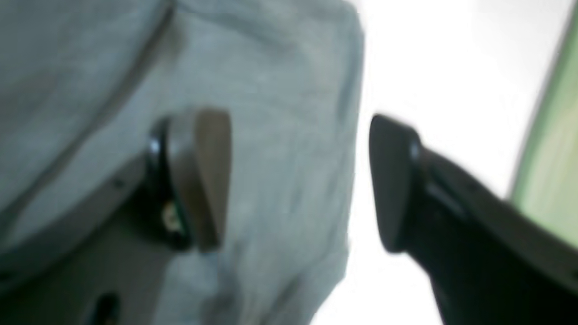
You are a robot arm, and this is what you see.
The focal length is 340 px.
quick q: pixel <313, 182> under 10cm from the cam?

nope

